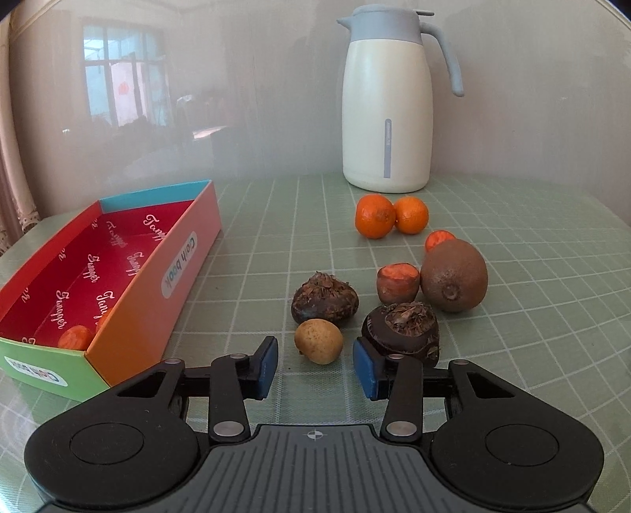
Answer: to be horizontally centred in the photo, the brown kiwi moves left.
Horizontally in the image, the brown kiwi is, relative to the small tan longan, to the right.
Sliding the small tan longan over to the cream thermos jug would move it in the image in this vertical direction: up.
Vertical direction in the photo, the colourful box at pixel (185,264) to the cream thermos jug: up.
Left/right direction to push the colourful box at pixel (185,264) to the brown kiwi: right.
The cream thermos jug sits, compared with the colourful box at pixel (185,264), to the right in the photo.
